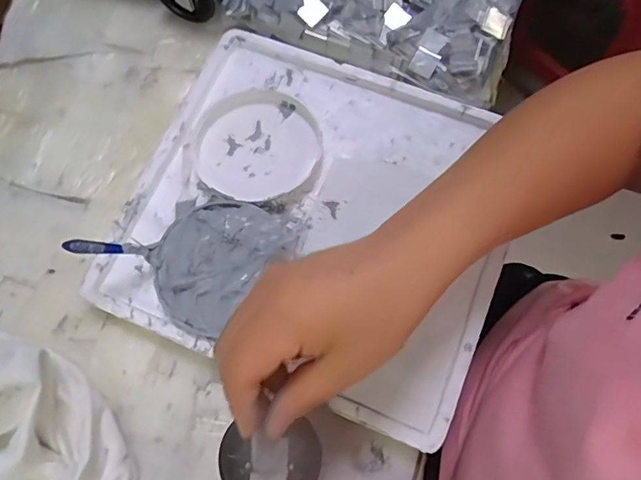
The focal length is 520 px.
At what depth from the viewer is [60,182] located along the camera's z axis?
1.409 feet

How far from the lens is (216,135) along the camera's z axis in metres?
0.41

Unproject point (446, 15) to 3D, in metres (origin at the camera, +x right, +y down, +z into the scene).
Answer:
(0.103, -0.183, 0.424)

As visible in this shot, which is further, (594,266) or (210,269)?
(594,266)

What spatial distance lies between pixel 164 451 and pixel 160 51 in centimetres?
33.1

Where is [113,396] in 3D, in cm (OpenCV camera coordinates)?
(-14.4, 10.9, 36.3)

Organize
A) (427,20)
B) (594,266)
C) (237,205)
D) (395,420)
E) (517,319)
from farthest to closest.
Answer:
(594,266), (517,319), (427,20), (237,205), (395,420)

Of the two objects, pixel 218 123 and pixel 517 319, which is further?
pixel 517 319

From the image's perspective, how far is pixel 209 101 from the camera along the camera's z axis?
1.394ft

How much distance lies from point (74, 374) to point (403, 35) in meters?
0.36

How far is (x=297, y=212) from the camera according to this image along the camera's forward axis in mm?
395

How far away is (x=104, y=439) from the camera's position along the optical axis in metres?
0.34

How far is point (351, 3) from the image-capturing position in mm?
448

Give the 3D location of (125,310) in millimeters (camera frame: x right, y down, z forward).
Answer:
(-137, 50, 366)

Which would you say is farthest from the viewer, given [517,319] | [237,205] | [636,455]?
[517,319]

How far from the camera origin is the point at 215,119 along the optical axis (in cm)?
41.9

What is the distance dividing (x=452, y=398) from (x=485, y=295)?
0.242 feet

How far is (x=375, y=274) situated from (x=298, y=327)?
4.6cm

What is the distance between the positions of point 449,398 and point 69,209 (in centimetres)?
32.6

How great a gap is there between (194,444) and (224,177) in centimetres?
19.5

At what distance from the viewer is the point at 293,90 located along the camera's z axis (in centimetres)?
43.3

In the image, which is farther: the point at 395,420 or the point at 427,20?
the point at 427,20

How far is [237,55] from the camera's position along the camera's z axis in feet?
1.45
